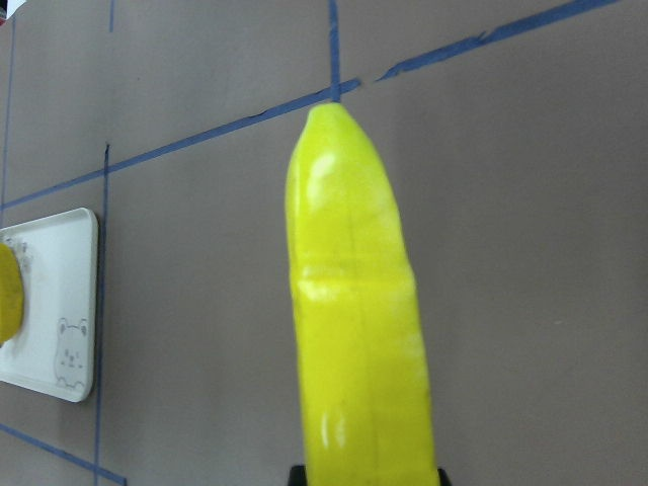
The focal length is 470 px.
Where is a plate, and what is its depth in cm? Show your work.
Location: (57, 303)
Edge pixels: (49, 217), (49, 395)
Size in the image = 395 - 217 = 178 px
True size ≈ 27.4 cm
Distance = focal length * true size / size in the image = 470 * 27.4 / 178 = 72.3 cm
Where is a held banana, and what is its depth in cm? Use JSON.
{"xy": [355, 324], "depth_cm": 12.1}
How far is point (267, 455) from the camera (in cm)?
42.7
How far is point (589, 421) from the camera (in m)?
0.274
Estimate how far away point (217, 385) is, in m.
0.476
